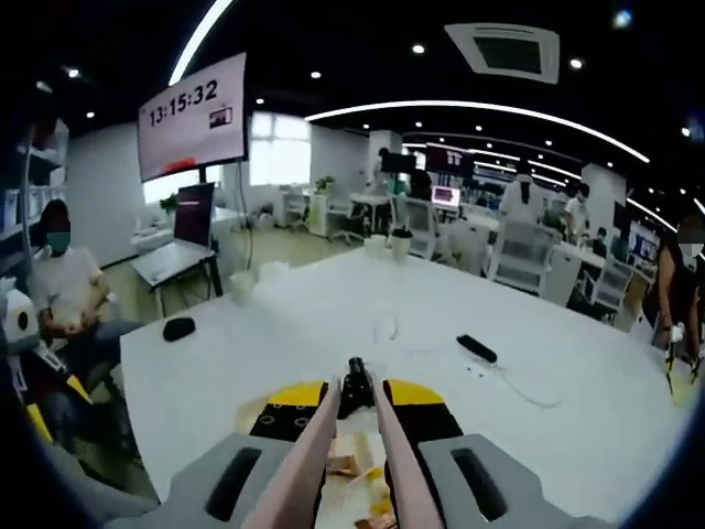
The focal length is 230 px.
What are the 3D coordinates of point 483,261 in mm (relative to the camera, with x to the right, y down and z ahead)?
(1438, -132, 2369)

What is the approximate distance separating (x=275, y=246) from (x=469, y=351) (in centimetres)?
350.8

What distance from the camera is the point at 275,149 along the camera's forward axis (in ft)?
14.47

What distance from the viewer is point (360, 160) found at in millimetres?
6034

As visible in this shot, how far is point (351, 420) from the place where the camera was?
0.32 meters

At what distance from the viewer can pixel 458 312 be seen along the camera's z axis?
0.66 metres

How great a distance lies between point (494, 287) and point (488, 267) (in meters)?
1.01

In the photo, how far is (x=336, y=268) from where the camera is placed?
92.2 cm

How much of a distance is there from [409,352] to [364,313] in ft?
0.60

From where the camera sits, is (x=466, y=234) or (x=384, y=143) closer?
(x=466, y=234)

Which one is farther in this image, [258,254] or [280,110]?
[280,110]

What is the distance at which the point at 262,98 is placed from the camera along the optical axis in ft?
10.15

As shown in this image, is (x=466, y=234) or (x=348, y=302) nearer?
(x=348, y=302)

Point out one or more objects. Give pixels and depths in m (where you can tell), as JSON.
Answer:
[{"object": "black remote-like bar", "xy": [475, 348], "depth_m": 0.482}, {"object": "thin cord", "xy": [386, 328]}]

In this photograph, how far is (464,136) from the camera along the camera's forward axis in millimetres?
4604

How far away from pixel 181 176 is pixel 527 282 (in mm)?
4925

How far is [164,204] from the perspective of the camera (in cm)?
186.6

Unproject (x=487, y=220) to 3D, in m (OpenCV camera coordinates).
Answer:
(1.752, -0.700, 2.711)
